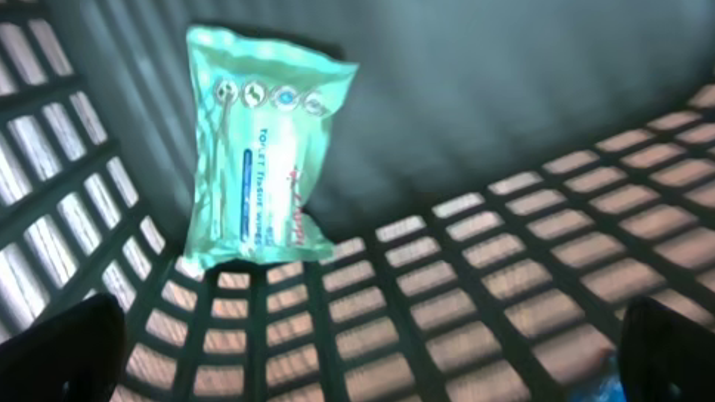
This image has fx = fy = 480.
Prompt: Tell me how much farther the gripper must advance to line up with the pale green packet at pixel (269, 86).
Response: Around 15.6 cm to go.

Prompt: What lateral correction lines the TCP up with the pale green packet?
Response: Just about 4.7 cm to the left.

